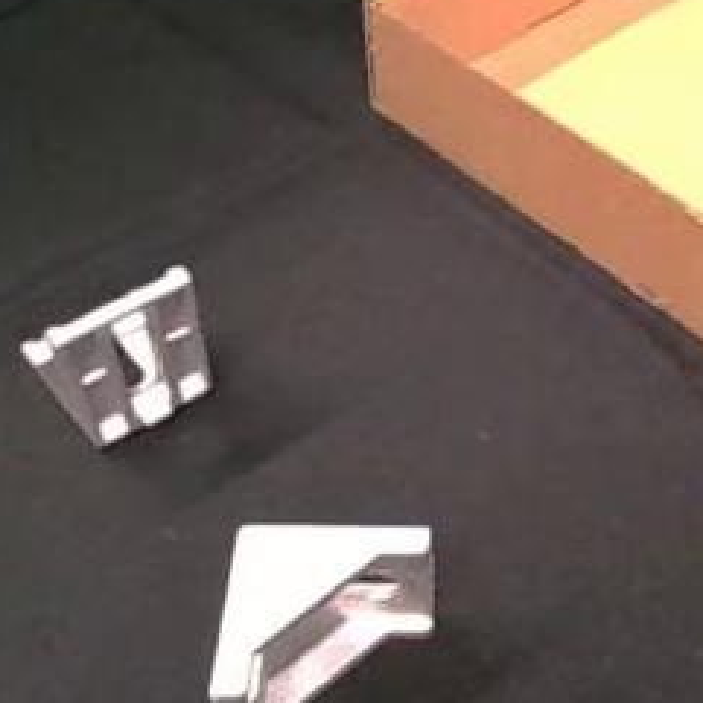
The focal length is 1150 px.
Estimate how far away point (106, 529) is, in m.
0.276
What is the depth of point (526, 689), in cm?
25.4
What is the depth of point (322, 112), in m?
0.369
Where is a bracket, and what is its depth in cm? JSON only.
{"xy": [123, 366], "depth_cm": 28.1}
